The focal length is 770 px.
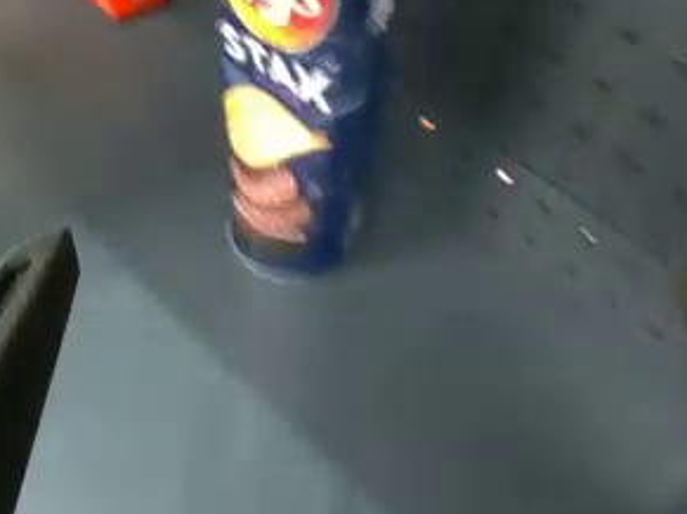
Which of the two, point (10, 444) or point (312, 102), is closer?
point (10, 444)

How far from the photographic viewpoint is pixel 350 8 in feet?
0.924

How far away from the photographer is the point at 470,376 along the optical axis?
372mm

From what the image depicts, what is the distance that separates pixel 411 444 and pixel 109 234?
18.8 cm

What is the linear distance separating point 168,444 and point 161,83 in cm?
23.7

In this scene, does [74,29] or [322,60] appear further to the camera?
[74,29]

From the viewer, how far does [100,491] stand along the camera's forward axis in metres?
0.320

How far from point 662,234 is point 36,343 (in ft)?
1.032

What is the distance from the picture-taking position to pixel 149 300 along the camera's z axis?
0.378m

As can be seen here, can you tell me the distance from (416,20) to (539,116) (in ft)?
0.260

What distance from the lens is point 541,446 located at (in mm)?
354

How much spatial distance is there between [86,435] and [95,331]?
0.053m

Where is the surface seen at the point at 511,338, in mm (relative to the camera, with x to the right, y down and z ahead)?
(84, 41, 387)

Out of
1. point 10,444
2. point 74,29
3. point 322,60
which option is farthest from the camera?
point 74,29

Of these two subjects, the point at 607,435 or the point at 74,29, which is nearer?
the point at 607,435

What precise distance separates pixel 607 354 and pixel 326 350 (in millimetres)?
141

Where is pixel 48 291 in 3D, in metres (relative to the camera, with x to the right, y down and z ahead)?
(-0.042, 0.005, 0.109)

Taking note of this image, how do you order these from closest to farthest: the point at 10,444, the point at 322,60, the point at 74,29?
the point at 10,444 < the point at 322,60 < the point at 74,29

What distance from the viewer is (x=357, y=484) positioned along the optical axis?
0.333 m

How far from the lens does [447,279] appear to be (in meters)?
0.405

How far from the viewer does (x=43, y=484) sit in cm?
31.8

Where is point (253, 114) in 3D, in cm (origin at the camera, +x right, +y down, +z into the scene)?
(-3.7, -6.0, 32.9)

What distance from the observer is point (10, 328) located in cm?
9.5
